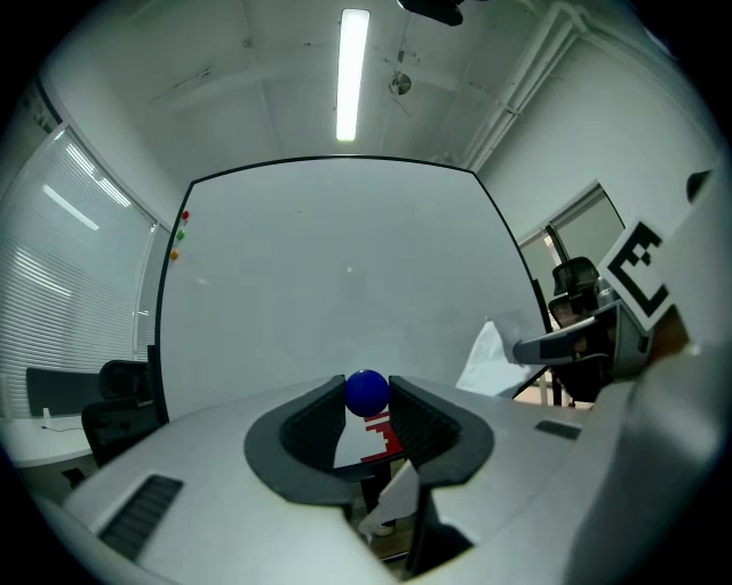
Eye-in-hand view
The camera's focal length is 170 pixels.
Query: closer to camera: the spot at (x=367, y=393) or the spot at (x=503, y=310)?
Result: It's the spot at (x=367, y=393).
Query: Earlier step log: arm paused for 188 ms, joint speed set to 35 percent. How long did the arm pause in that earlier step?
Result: 188 ms
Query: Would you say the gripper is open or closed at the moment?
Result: Open
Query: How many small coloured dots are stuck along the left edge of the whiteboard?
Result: Three
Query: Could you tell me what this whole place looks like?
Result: It looks like an office or lab seen through a fisheye lens, with a big whiteboard standing in the middle and a long bright light on the ceiling. There are dark office chairs on both sides and a window with blinds on the left. Dark gripper fingers reach into the view at the bottom, and a black-and-white marker pattern shows on the right.
